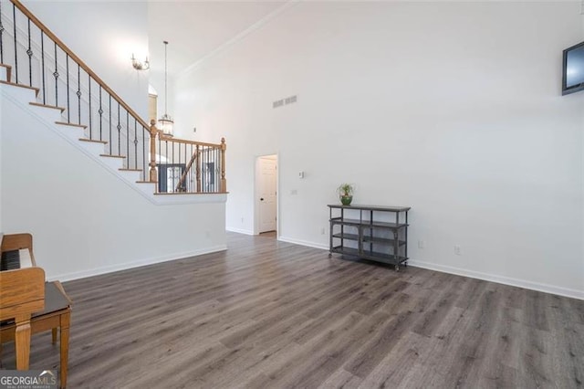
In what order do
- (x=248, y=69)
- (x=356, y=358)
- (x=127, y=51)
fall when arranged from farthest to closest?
(x=248, y=69) > (x=127, y=51) > (x=356, y=358)

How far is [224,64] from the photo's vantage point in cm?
840

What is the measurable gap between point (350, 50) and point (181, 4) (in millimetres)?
4099

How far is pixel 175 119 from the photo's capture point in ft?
34.7

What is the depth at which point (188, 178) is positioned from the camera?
24.1ft

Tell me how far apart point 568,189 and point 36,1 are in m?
8.82

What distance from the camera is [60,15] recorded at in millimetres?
5121

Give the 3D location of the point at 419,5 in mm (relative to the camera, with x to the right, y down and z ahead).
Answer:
(2124, -3144, 4582)

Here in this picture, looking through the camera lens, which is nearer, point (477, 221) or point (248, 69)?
point (477, 221)

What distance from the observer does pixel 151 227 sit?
4836 mm

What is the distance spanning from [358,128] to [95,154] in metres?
4.50

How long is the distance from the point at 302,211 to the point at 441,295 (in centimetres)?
349

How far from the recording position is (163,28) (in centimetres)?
733

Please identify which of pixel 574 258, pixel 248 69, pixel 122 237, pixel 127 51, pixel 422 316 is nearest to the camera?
pixel 422 316

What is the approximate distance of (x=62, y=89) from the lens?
529 cm

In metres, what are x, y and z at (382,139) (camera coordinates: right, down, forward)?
(1.68, -1.02, 5.08)

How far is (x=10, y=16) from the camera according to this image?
15.5ft

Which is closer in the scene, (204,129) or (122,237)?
(122,237)

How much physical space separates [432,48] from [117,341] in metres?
5.70

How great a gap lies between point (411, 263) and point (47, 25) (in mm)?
7826

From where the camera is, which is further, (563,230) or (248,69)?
(248,69)

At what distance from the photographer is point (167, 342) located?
95.0 inches

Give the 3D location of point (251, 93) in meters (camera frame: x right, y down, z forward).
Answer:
(-1.12, -2.78, 7.57)
